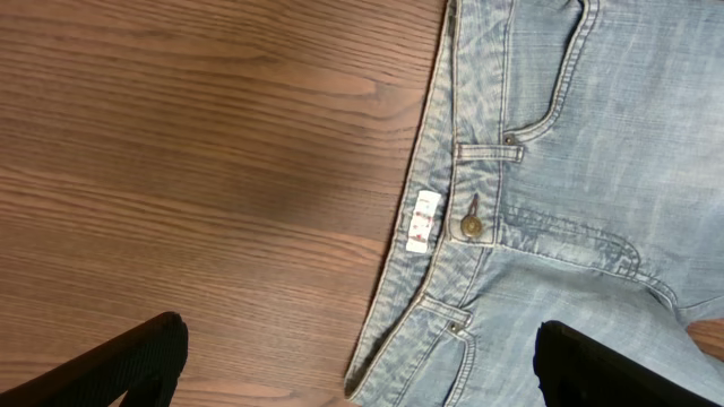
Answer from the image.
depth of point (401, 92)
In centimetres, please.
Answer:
27.4 cm
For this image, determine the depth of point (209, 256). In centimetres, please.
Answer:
30.0 cm
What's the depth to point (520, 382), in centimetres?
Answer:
35.5 cm
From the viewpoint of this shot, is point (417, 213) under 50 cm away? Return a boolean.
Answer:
true
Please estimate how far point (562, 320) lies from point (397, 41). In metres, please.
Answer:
0.284 m
